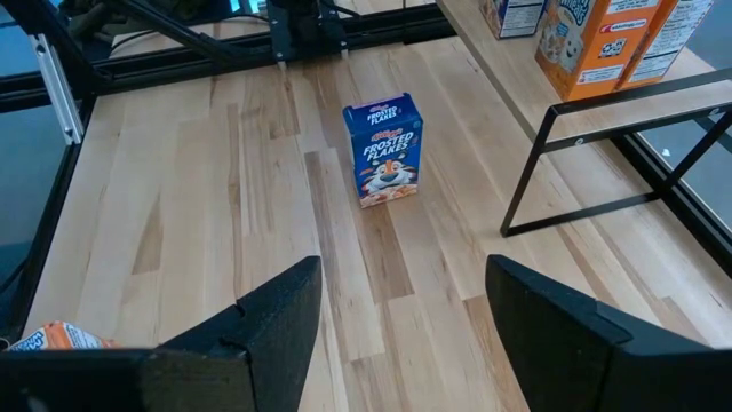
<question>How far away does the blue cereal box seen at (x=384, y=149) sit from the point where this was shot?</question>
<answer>383mm.</answer>
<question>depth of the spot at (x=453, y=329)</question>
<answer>366mm.</answer>
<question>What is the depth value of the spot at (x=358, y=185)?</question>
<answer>419mm.</answer>
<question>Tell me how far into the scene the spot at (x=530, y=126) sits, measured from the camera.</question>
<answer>317mm.</answer>
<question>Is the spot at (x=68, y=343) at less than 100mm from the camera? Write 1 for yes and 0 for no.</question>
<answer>0</answer>
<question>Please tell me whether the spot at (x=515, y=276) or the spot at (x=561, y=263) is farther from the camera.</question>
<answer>The spot at (x=561, y=263).</answer>
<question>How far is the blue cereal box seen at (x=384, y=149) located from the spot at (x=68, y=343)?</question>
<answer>300mm.</answer>
